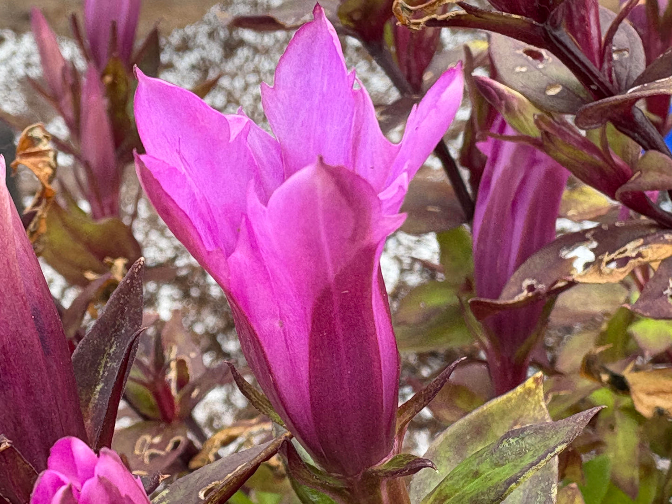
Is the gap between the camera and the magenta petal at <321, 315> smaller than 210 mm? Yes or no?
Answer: Yes.
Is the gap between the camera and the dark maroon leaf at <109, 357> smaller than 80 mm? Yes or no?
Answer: No.
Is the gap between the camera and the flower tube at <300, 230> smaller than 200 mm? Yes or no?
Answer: Yes.
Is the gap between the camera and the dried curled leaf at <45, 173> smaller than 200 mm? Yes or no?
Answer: Yes.
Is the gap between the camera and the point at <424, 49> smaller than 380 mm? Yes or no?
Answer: Yes.
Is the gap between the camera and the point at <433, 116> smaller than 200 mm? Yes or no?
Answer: Yes.
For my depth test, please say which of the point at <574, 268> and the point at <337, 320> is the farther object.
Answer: point at <574, 268>
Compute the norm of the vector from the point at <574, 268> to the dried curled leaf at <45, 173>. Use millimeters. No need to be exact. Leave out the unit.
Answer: 72
